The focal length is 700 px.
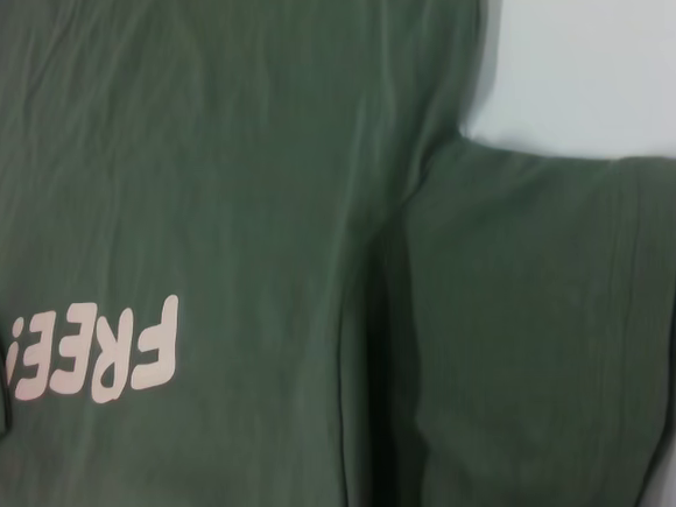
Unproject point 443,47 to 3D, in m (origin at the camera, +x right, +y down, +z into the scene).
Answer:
(0.045, -0.087, 0.299)

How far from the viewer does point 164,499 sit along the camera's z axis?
33.5 cm

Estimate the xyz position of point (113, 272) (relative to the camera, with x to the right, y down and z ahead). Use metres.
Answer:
(-0.130, 0.011, 0.414)

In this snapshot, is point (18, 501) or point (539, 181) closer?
point (539, 181)

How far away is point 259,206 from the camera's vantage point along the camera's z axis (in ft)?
1.147

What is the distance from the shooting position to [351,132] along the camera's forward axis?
12.62 inches

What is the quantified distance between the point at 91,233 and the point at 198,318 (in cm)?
12.7

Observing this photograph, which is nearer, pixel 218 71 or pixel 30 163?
pixel 218 71

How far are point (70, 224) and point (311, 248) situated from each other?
0.214 metres

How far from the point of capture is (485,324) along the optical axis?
0.253 metres

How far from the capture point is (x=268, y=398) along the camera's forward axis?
0.309 m

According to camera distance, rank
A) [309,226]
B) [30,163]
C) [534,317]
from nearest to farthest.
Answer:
[534,317]
[309,226]
[30,163]

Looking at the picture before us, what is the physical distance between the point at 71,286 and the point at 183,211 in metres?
0.104

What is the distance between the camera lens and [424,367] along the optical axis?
0.866ft

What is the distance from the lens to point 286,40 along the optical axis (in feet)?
1.222

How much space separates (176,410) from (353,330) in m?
0.124

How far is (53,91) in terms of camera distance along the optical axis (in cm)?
52.9

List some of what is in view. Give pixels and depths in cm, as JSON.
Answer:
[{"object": "sleeve", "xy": [530, 317], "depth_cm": 24.3}, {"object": "lettering", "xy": [99, 357], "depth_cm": 40.0}]
